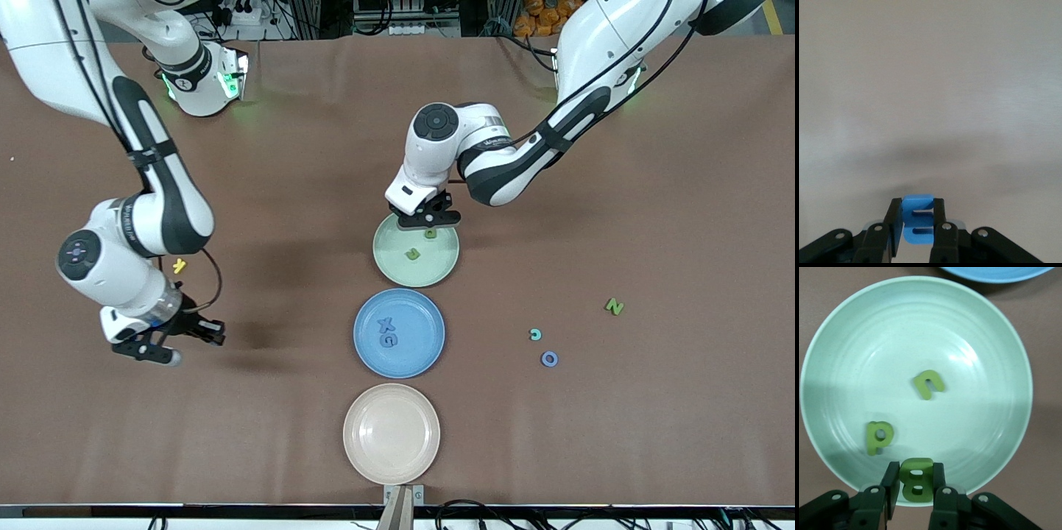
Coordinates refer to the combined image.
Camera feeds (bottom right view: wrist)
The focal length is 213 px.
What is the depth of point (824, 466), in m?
0.210
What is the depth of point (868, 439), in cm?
19.6
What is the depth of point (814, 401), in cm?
17.9
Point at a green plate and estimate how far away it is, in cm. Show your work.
Location: (823, 365)
Opposite edges: (800, 380), (1032, 388)
Apparent span = √((1032 − 800)² + (388 − 380)²) = 232 px
True span ≈ 19.3 cm
Distance = focal length × true span / apparent span = 213 × 19.3 / 232 = 17.7 cm
